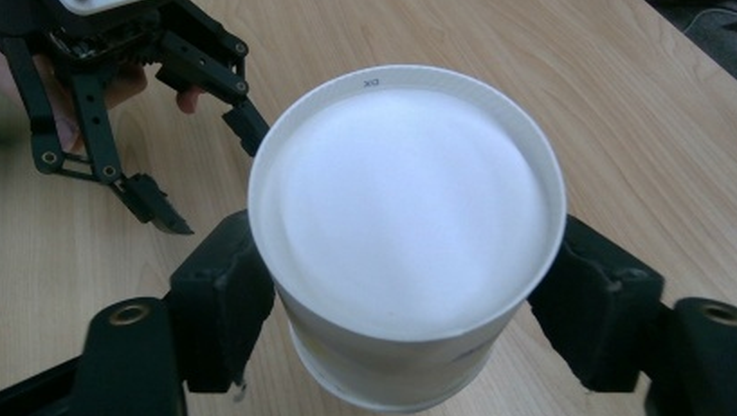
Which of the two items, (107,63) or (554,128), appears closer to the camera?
(107,63)

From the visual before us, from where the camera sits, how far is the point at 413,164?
84 mm

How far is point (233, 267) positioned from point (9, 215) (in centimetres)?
32.7

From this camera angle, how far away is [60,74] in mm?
180

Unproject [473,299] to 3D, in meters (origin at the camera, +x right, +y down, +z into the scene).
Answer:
(0.019, 0.016, 0.070)

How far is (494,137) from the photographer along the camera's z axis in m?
0.085

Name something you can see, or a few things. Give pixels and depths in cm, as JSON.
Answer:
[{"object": "top cup", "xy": [406, 200], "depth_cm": 8.1}]

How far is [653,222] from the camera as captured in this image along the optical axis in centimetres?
26.4

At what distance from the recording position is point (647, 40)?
1.121 ft

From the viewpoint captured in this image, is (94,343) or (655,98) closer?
(94,343)

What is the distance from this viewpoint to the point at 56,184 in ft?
0.980

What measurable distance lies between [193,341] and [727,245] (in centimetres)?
32.1

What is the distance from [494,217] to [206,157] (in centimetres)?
27.6

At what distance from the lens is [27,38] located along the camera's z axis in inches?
6.64

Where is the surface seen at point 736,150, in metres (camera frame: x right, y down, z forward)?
(0.267, -0.042, 0.287)

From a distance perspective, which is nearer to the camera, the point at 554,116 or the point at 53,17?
the point at 53,17

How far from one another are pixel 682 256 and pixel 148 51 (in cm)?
34.0

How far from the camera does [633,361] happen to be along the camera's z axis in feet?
0.236
